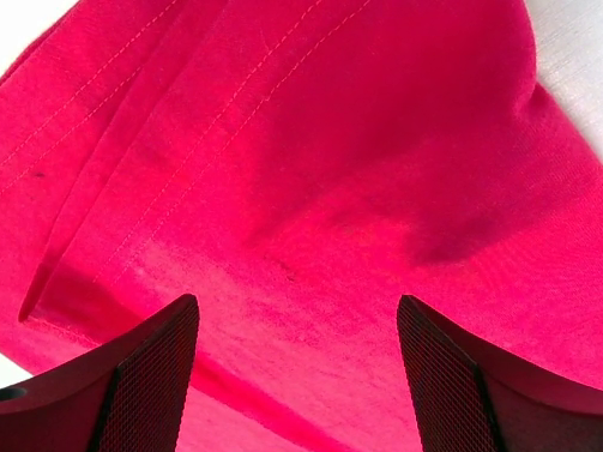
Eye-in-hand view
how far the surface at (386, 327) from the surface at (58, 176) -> roughly 12.6 centimetres
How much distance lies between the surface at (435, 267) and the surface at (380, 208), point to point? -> My estimate is 3.0 centimetres.
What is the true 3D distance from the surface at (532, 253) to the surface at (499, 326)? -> It comes to 3.5 centimetres.
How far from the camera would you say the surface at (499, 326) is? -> Roughly 16.6 centimetres from the viewpoint.
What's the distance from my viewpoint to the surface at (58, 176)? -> About 15.6 centimetres.
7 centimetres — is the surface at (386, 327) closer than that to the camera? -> no
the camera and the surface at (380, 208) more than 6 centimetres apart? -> yes
